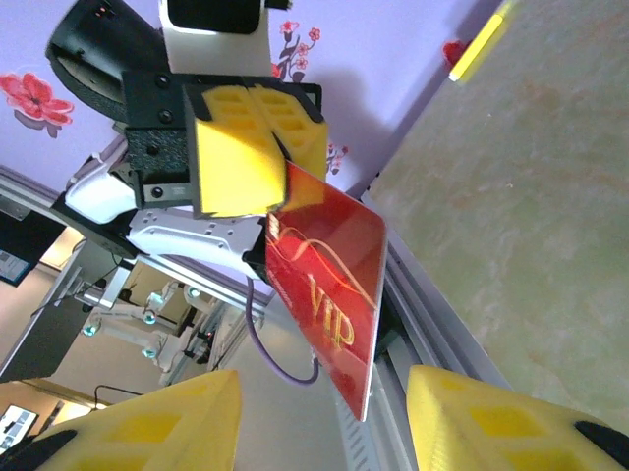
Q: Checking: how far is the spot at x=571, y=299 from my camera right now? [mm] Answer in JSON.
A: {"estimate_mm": 246}
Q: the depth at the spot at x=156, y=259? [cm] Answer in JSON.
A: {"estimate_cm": 75.5}
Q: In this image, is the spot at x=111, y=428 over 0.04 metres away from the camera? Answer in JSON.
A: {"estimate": true}
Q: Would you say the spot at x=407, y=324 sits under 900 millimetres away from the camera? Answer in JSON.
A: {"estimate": true}
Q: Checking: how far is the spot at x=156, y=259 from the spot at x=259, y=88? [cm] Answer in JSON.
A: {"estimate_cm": 66.7}
